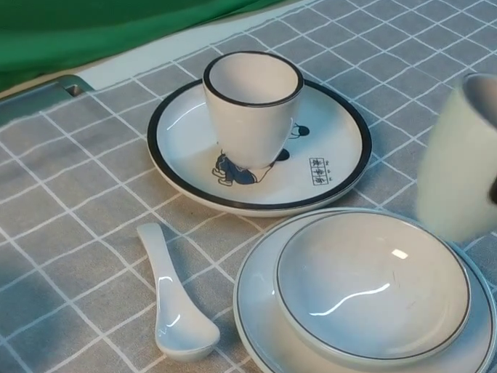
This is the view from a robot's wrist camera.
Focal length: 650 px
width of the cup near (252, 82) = 68 mm.
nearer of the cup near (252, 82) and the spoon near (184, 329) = The spoon.
